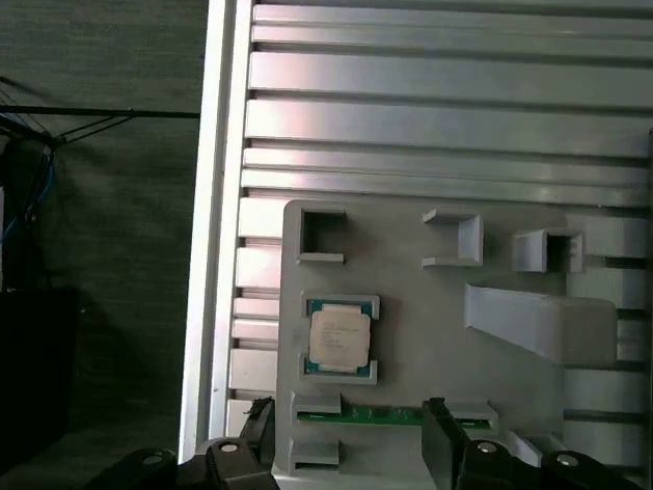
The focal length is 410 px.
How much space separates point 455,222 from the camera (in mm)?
307

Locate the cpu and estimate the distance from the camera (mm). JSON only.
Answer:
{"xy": [337, 339], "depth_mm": 298}

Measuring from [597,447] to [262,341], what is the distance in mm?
270

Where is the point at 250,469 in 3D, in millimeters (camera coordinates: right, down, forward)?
(-18, 53, 95)

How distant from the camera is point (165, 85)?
120.4 centimetres

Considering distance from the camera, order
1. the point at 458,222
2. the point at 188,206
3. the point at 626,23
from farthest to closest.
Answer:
the point at 188,206 → the point at 626,23 → the point at 458,222

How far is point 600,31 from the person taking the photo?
0.33m

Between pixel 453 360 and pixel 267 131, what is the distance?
0.23 m

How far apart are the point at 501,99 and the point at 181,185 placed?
101.8 centimetres

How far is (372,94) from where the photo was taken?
0.33 m

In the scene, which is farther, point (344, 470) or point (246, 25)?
point (246, 25)

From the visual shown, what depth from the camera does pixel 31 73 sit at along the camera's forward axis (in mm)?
1226

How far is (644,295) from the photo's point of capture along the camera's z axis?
1.037 ft

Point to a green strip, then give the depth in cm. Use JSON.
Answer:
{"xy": [386, 414], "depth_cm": 29.6}

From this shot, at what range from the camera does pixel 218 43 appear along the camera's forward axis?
0.33m

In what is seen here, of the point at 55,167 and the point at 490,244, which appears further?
the point at 55,167

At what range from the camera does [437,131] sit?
0.33 meters

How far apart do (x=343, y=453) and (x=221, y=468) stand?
0.790 feet

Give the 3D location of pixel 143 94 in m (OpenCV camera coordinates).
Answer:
(-0.539, -0.442, 1.207)
